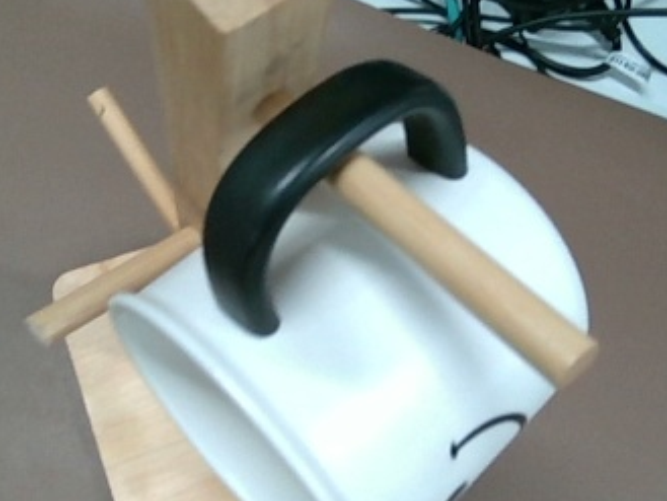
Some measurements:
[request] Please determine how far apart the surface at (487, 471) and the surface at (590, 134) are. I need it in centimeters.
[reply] 23.8
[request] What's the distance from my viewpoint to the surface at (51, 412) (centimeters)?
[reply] 42.9
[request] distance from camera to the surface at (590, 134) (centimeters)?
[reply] 53.5
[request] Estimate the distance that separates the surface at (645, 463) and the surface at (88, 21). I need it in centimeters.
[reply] 44.5
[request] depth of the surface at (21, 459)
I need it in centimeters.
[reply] 41.8
